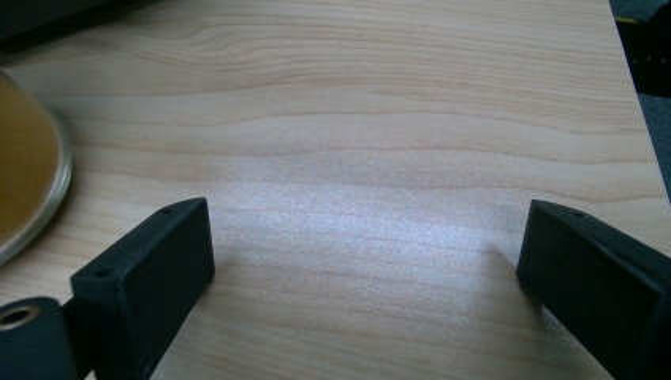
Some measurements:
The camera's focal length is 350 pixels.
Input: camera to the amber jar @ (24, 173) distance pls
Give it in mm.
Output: approx. 72 millimeters
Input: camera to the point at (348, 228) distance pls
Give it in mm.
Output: approx. 80 millimeters
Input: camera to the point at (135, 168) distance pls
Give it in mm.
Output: approx. 88 millimeters
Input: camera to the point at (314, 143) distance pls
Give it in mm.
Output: approx. 91 millimeters
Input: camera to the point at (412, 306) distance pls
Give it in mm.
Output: approx. 72 millimeters
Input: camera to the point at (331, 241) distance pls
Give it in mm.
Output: approx. 79 millimeters
